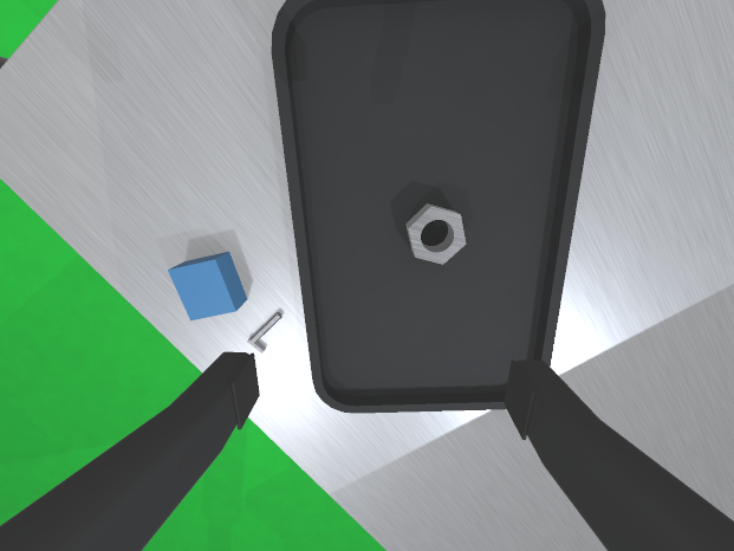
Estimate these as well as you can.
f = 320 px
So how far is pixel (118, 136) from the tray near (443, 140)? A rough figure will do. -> 20 centimeters.
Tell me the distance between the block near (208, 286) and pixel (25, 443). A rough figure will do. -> 159 centimeters.
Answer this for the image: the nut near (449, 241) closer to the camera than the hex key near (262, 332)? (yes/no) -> Yes.
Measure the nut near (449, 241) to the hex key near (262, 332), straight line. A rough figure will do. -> 15 centimeters.
